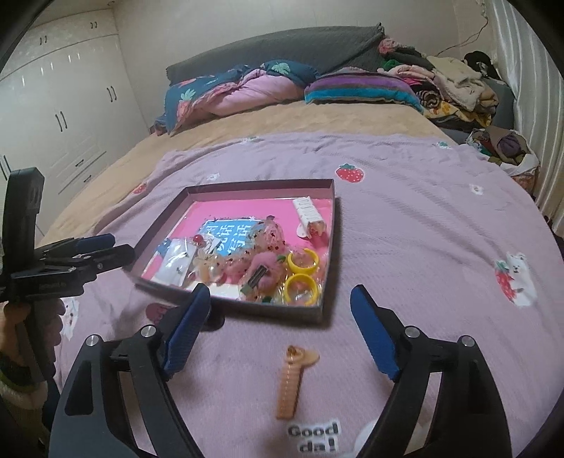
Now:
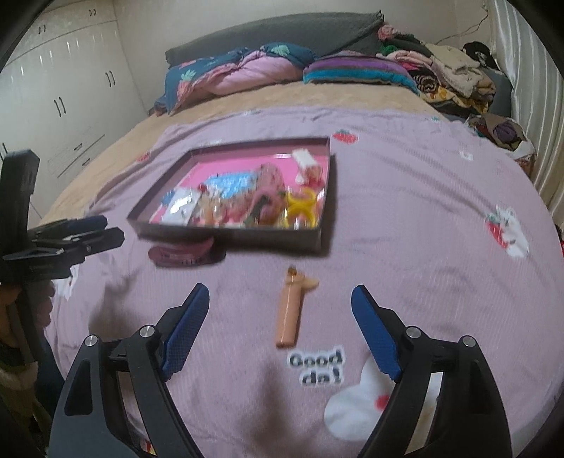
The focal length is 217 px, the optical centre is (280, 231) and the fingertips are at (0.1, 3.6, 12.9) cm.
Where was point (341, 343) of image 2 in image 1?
[337, 417]
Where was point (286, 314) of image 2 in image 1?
[285, 390]
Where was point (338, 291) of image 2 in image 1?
[339, 368]
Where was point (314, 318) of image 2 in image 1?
[312, 393]
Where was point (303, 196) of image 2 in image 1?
[304, 261]
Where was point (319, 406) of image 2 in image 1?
out of view
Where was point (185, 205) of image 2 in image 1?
[181, 259]
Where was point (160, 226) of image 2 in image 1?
[155, 283]
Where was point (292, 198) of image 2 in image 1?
[293, 262]
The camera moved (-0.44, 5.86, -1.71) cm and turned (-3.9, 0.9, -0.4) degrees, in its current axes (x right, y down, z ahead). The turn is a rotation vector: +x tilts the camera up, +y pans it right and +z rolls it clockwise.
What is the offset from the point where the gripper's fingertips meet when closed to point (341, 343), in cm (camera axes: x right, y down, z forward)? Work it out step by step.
Match in image 1: (337, 417)
Lens distortion: too large to triangulate
Depth ≈ 16.2 cm
Right of the camera ≈ 5.2 cm
Down from the camera ≈ 9.5 cm
From the fingertips = (right, down, depth) − fingertips = (5.2, 9.5, 16.2) − (0.1, 3.6, 12.9) = (5.1, 5.9, 3.3) cm
Between the fingers? no
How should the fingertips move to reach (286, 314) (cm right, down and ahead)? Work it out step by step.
Match in image 1: (285, 390)
Lens distortion: too large to triangulate
Depth ≈ 18.4 cm
Right of the camera ≈ 0.6 cm
Down from the camera ≈ 7.4 cm
From the fingertips = (right, down, depth) − fingertips = (0.6, 7.4, 18.4) − (0.1, 3.6, 12.9) = (0.5, 3.8, 5.5) cm
Between the fingers? no
